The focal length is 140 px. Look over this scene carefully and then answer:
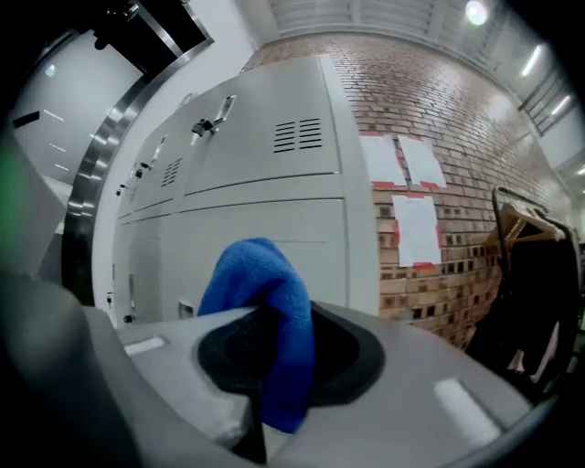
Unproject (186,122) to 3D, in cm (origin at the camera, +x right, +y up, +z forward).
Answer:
(-30.7, 31.7, 27.4)

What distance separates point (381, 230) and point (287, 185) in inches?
19.78

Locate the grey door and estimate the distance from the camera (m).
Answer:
(266, 220), 0.156 m

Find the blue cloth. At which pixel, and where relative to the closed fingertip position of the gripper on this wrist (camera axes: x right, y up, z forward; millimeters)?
(294,331), offset (8, -11, -28)

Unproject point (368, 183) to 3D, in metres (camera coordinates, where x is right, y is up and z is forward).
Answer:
(0.082, 0.054, 0.135)

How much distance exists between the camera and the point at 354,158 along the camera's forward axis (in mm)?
144

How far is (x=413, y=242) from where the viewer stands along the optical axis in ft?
1.509

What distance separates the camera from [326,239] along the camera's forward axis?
13.7 centimetres

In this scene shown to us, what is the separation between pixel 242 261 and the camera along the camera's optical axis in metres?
0.092

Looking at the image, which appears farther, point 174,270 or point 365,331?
point 174,270

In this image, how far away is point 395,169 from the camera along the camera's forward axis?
1.718ft

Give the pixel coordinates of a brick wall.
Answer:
(466, 201)

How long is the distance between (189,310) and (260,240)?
0.605ft

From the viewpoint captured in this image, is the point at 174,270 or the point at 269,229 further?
the point at 174,270

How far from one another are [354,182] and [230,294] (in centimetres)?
15.7

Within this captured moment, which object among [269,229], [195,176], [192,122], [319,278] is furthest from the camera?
[192,122]

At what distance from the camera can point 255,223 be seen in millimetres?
159

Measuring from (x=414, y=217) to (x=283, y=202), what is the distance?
0.615 metres

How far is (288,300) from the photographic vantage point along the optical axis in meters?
0.082

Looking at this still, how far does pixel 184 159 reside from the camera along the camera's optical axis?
0.755ft
